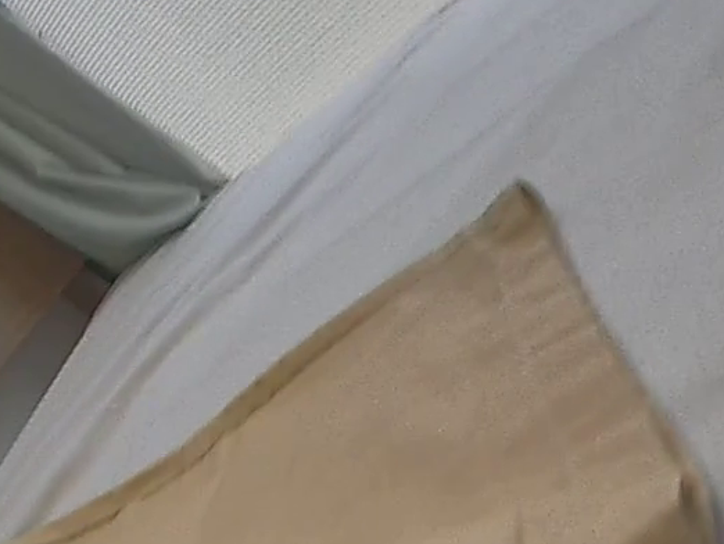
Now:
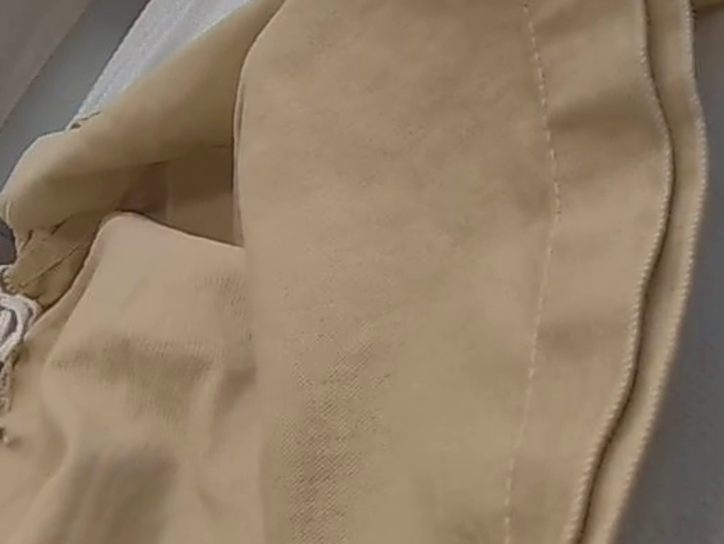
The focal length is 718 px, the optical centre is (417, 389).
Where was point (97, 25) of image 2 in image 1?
[15, 383]
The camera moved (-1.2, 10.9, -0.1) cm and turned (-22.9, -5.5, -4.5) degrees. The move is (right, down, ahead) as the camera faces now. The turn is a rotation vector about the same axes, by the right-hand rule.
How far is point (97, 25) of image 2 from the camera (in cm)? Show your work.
In image 1: (15, 383)
Lens distortion: too large to triangulate
Depth by eye ≈ 109.5 cm
